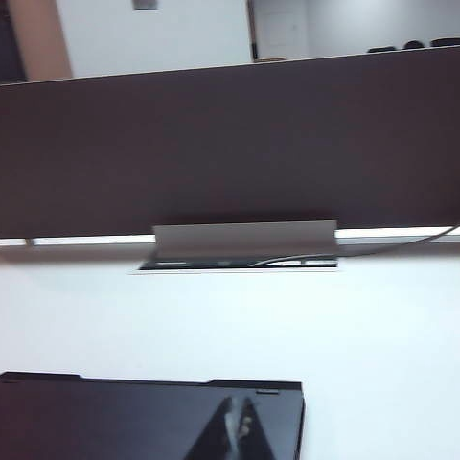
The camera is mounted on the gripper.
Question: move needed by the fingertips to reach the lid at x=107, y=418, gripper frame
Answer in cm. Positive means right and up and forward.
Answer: [-16.1, -30.5, 20.6]

